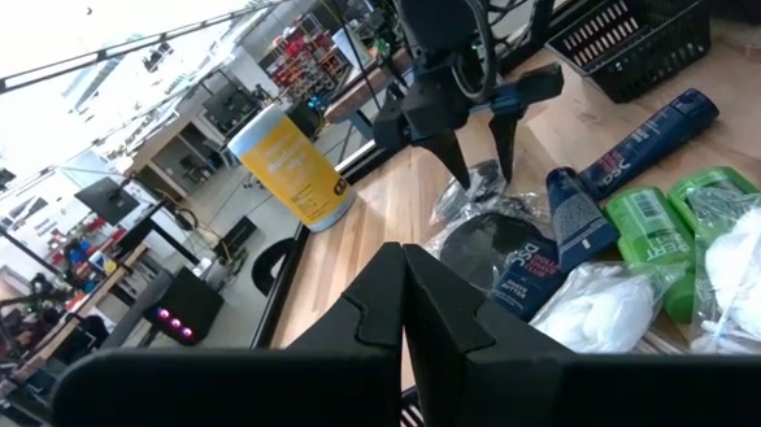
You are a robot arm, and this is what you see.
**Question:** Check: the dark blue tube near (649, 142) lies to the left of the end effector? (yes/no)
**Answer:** No.

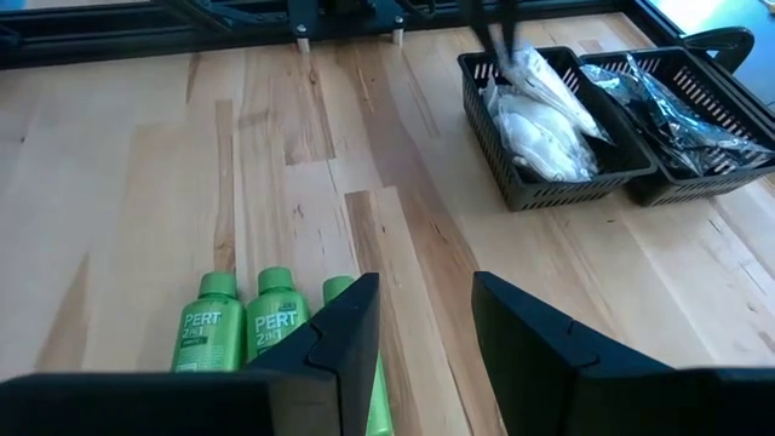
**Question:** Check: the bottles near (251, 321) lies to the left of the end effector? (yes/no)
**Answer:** Yes.

